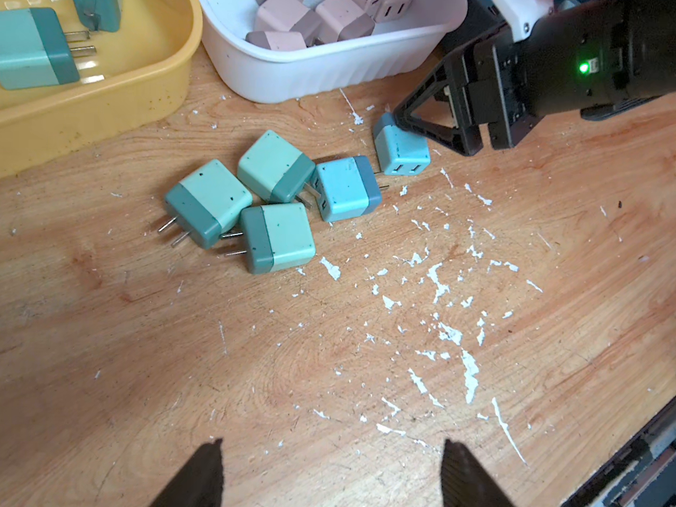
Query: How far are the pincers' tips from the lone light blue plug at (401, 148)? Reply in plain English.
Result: The distance from the fingertips to the lone light blue plug at (401, 148) is 26.1 centimeters.
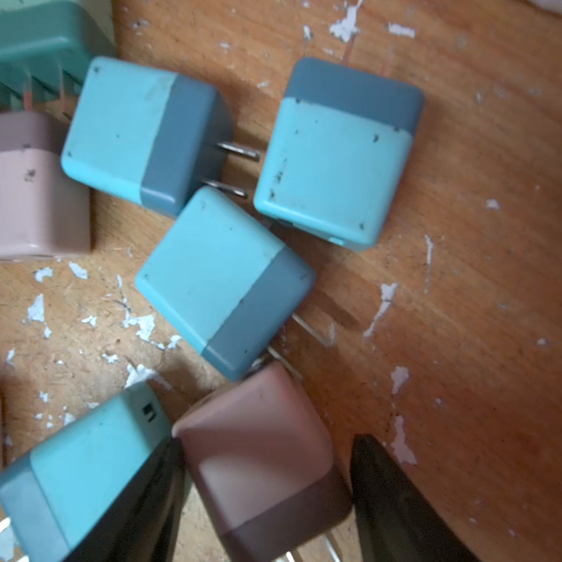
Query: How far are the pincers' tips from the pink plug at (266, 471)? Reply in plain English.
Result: The distance from the fingertips to the pink plug at (266, 471) is 1.3 centimeters.
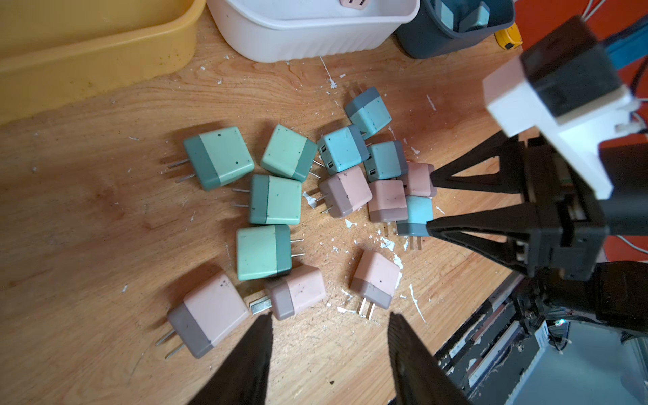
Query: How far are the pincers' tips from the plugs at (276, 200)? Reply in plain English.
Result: The distance from the fingertips to the plugs at (276, 200) is 12.7 centimeters.
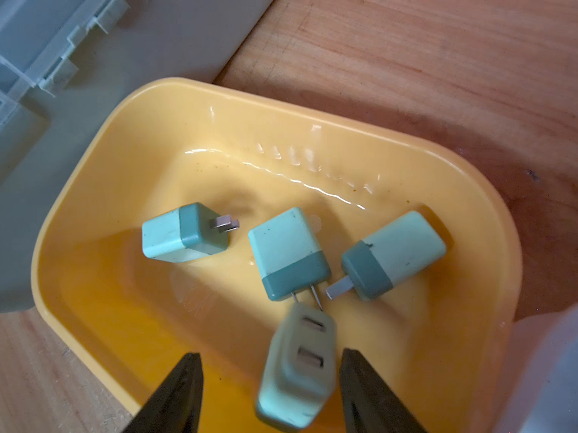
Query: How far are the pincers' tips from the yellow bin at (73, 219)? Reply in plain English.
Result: The distance from the fingertips to the yellow bin at (73, 219) is 17.1 centimeters.
